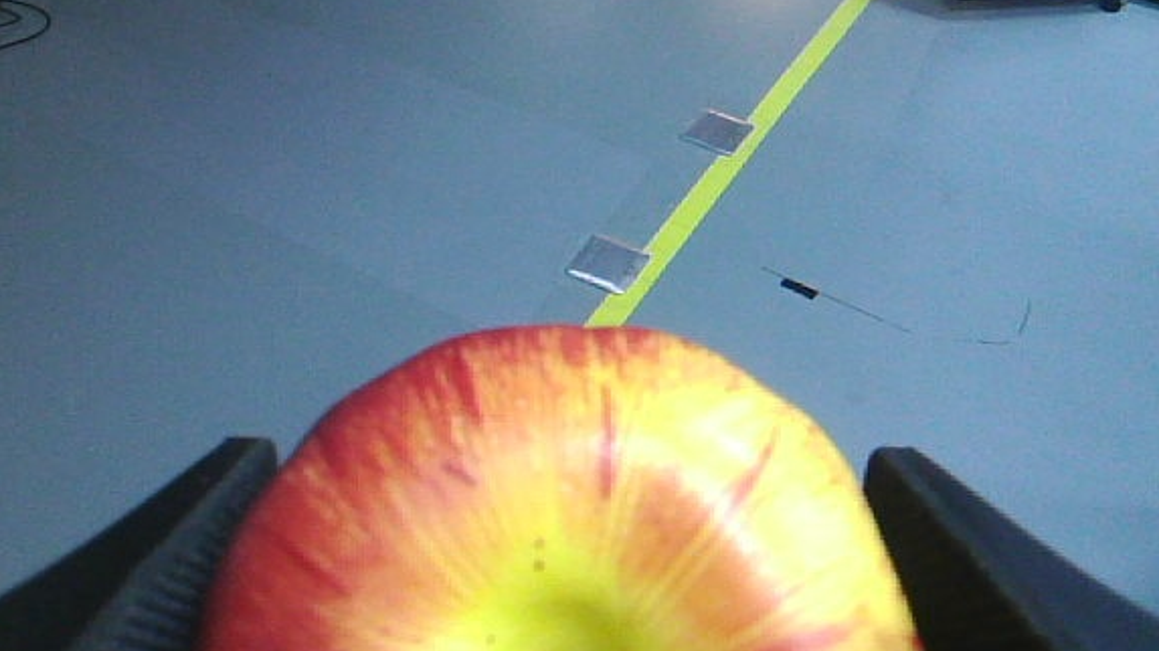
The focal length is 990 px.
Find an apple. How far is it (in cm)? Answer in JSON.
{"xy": [563, 554], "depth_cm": 9.3}
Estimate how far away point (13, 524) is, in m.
1.447
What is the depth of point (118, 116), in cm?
210.3
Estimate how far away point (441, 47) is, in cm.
227.5
